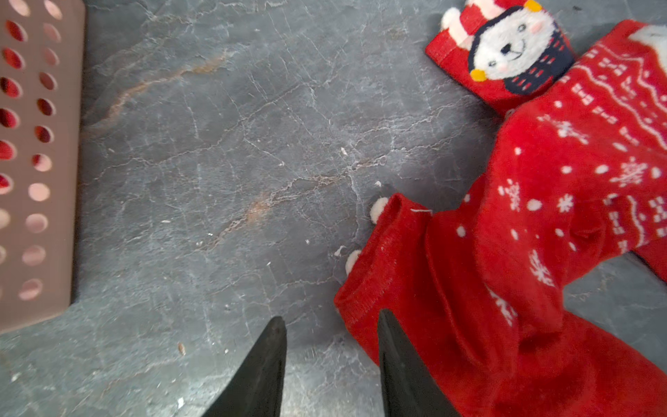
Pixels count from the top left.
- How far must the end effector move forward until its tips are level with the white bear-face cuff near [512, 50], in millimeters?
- ~122 millimeters.
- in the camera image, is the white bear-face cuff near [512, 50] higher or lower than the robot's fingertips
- Higher.
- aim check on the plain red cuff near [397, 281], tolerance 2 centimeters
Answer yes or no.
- No.
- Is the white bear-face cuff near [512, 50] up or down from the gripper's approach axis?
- Up.
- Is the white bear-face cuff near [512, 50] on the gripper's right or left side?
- Right.
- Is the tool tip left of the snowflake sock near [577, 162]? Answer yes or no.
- Yes.
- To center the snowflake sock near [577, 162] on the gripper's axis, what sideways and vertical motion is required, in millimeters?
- Right by 133 millimeters / up by 50 millimeters.
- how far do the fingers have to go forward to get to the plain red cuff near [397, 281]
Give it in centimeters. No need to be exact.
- ~3 centimeters.
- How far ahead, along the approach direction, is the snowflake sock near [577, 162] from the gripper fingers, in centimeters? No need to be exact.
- ~6 centimeters.
